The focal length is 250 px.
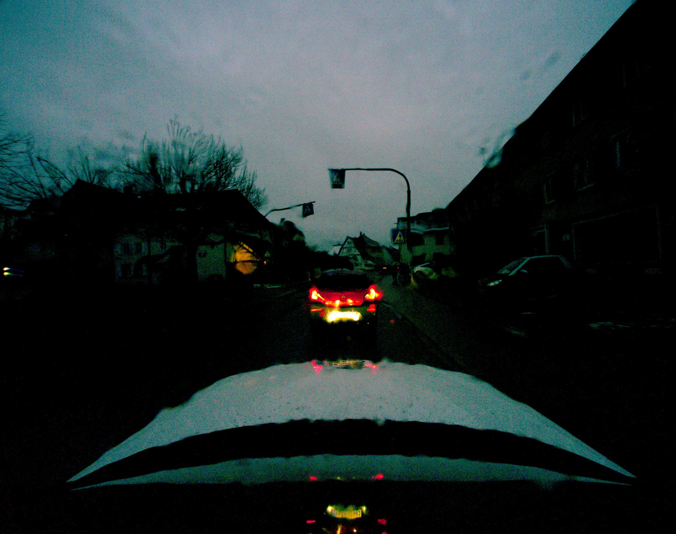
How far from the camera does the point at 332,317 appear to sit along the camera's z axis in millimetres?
5527

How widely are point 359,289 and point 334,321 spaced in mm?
897

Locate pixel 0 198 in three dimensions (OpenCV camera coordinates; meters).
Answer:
(-14.85, -2.87, 10.99)

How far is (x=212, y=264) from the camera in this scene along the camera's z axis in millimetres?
24377

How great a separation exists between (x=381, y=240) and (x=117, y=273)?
94.0 ft

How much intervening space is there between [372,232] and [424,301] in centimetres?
442

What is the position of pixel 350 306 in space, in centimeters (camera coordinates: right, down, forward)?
(16, 89, 555)

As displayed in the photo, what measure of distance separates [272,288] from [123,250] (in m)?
19.5

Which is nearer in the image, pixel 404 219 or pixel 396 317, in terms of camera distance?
pixel 396 317

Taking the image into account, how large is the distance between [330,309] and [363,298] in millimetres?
779

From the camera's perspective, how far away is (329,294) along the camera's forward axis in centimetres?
566

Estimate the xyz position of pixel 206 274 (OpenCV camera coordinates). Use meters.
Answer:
(-13.16, 0.90, 24.35)

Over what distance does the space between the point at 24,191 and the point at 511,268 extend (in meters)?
19.5

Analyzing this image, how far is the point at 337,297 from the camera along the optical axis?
5615 millimetres

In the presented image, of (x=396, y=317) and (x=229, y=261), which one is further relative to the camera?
(x=229, y=261)

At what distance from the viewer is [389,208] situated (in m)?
12.3

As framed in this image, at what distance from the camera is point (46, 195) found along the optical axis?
1188 centimetres

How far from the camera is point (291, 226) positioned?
5738cm

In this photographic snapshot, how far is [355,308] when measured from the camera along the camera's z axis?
5.58m

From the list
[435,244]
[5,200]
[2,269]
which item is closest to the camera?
[5,200]

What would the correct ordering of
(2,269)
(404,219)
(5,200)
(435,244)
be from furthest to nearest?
1. (2,269)
2. (404,219)
3. (435,244)
4. (5,200)

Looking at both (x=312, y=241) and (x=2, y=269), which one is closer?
(x=312, y=241)

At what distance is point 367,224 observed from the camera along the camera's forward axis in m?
12.3
